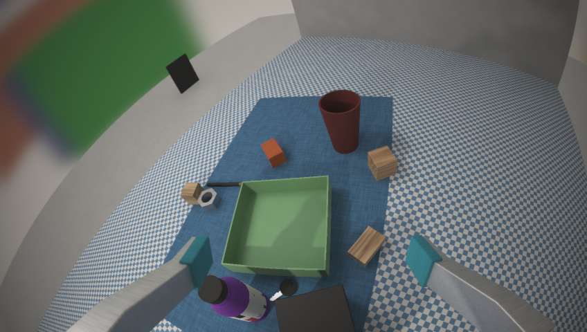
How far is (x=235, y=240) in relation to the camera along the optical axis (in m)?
0.359

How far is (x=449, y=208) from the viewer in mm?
313

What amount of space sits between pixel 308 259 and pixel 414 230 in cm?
16.2

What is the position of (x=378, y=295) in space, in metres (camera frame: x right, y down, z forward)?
(0.111, 0.170, 0.267)

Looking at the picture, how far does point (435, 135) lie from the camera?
1.352ft

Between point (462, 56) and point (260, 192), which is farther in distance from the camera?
point (462, 56)

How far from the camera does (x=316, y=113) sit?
1.775 feet

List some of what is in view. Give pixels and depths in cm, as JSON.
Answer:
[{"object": "block", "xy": [366, 246], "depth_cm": 30.0}, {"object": "cube", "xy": [382, 162], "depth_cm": 35.9}, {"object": "cup", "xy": [343, 122], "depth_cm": 37.2}, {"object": "bottle", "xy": [235, 299], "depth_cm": 22.1}, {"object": "key", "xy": [286, 289], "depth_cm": 30.2}, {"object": "tray", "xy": [281, 228], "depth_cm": 36.9}]

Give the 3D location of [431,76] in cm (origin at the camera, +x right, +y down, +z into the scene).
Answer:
(37.3, -24.2, 53.9)

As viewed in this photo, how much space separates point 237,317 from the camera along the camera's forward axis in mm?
232

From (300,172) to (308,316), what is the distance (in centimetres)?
27.6

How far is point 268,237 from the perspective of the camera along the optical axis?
1.192 ft

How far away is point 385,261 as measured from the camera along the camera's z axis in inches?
11.64

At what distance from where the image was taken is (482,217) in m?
0.284

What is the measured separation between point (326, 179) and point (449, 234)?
0.696ft

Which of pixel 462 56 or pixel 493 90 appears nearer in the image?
pixel 493 90

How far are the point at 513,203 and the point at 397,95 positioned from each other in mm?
356

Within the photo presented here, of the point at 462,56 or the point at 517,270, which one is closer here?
the point at 517,270
